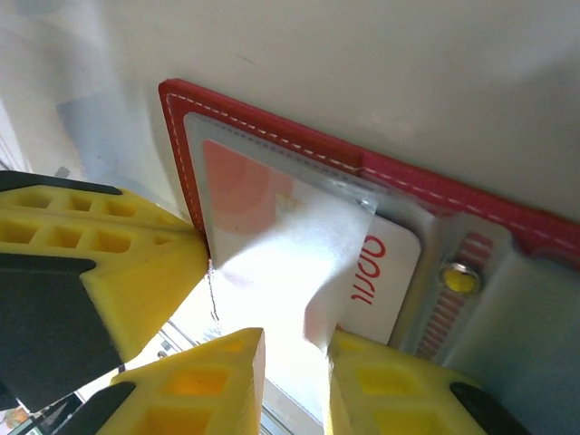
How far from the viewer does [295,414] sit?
0.510 ft

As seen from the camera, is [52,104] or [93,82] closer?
[93,82]

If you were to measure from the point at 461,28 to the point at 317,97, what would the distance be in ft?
0.086

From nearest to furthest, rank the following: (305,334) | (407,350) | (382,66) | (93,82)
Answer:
(382,66) < (407,350) < (305,334) < (93,82)

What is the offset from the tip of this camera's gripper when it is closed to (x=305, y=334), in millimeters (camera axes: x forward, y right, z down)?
(5, 4, -1)

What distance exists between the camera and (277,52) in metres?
0.066

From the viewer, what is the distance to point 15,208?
10.4 centimetres

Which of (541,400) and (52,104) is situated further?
(52,104)

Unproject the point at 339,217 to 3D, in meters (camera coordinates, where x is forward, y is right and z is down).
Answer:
(0.068, 0.010, 0.000)

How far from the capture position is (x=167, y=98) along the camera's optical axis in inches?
3.52

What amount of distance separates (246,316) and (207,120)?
0.068 m

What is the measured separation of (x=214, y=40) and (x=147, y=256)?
0.061 m

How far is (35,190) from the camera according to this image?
0.115m

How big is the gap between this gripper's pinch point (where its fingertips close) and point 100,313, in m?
0.052

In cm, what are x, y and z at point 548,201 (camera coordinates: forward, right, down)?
(4.8, 3.6, -0.2)

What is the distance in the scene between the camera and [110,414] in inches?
2.15

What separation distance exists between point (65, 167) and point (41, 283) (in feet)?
0.478

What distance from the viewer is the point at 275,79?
2.74 inches

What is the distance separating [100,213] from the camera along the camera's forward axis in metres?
0.113

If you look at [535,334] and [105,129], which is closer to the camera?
[535,334]

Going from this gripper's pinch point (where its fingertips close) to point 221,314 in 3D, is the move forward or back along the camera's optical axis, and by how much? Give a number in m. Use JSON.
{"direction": "forward", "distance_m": 0.043}

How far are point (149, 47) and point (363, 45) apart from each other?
6.3cm

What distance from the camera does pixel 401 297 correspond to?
0.068 m

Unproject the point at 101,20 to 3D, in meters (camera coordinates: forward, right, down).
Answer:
(0.101, -0.053, -0.056)

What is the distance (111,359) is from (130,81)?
3.28 inches

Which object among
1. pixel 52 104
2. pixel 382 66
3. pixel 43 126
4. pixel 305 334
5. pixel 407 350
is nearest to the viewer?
pixel 382 66

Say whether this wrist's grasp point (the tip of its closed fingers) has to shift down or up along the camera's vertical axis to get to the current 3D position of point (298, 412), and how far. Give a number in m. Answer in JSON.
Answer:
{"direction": "down", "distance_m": 0.051}
